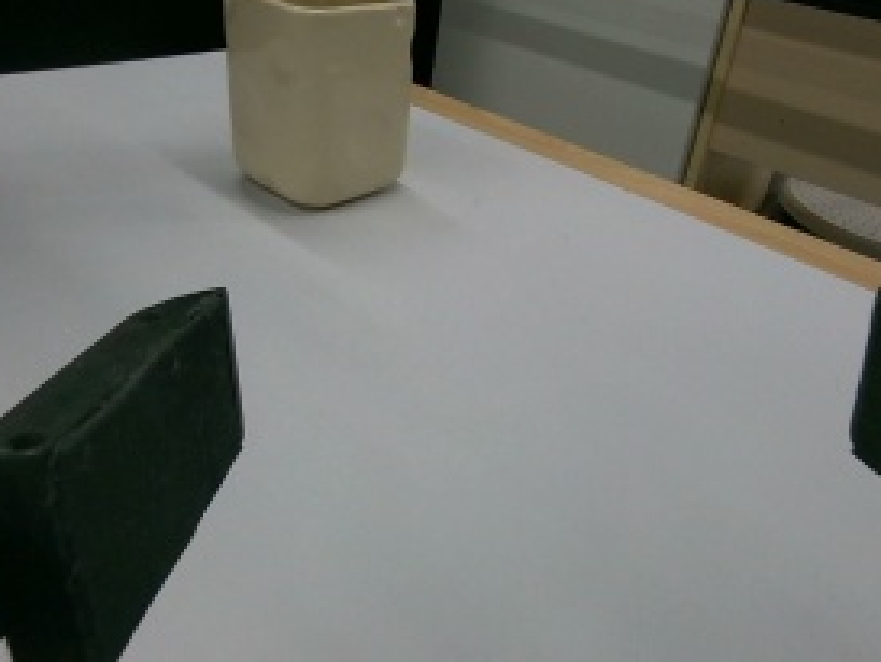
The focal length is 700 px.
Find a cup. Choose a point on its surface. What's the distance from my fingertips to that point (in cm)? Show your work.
Where the fingertips would meet: at (541, 315), depth ≈ 11.2 cm
Cup: at (317, 27), depth ≈ 33.0 cm
Ahead = object depth - fingertip depth = 33.0 - 11.2 = 21.8 cm
Right of the fingertips ≈ -8.8 cm
Down from the fingertips ≈ -12.3 cm
Straight-line distance = √(ahead² + right² + down²) = √(21.8² + (-8.8)² + (-12.3)²) = 26.5 cm
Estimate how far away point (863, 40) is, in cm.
126.2
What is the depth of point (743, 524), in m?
0.227
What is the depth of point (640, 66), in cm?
152.6
